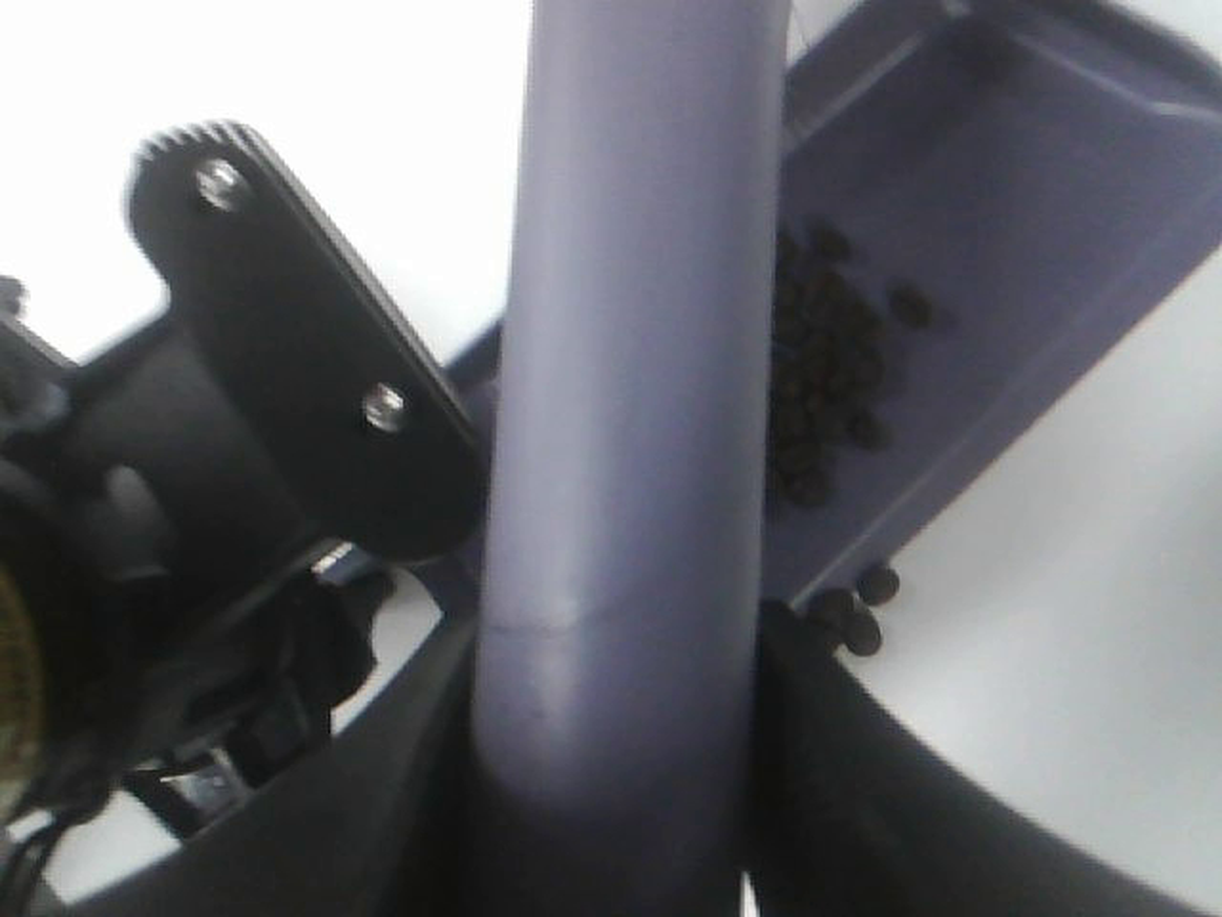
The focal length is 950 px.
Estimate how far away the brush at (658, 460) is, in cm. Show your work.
True span ≈ 2.8 cm
Edge pixels: (495, 449), (762, 467)
Apparent span = √((762 - 495)² + (467 - 449)²) = 268 px
Depth = focal length × true span / apparent span = 950 × 2.8 / 268 = 9.9 cm
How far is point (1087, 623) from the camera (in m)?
0.21
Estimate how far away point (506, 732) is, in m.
0.09
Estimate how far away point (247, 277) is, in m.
0.15
